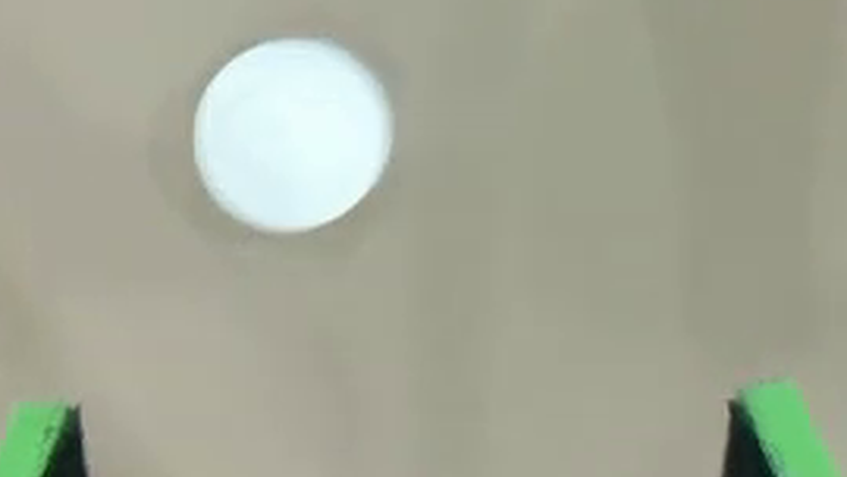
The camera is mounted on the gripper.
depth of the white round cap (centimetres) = 31.5
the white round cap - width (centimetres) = 5.5
